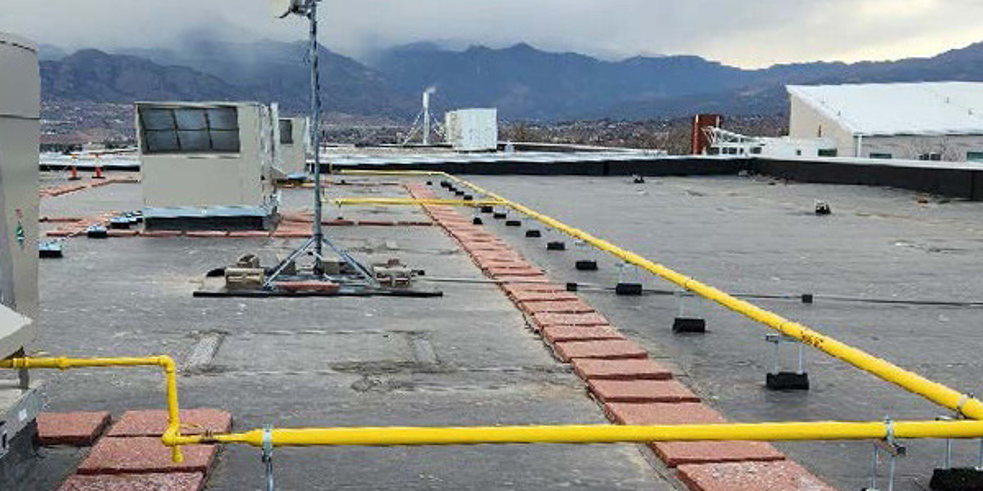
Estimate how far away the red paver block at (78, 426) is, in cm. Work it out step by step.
Edge pixels: (36, 422), (109, 422)
Physical size ≈ 36.7 cm
Apparent size = 109 - 36 = 73 px
Focal length ≈ 960 px
Distance = focal length × physical size / apparent size = 960 × 36.7 / 73 = 482.6 cm
